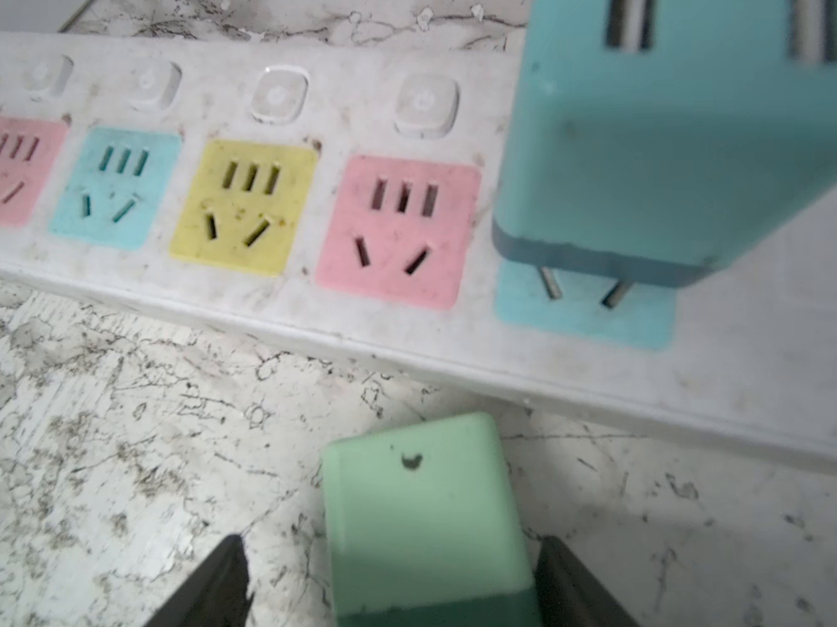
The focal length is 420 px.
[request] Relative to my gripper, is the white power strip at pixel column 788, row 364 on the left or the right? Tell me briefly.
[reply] Right, no doubt.
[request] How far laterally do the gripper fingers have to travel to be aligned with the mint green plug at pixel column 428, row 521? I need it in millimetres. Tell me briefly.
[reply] From here, 6 mm to the right.
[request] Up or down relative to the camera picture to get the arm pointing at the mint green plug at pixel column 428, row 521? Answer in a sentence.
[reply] It has to go up to point at the mint green plug at pixel column 428, row 521.
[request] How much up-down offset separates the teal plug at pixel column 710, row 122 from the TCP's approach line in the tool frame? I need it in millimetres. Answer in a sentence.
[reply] Jog 86 mm up.
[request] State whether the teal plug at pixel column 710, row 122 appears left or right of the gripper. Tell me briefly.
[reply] Right for the teal plug at pixel column 710, row 122.
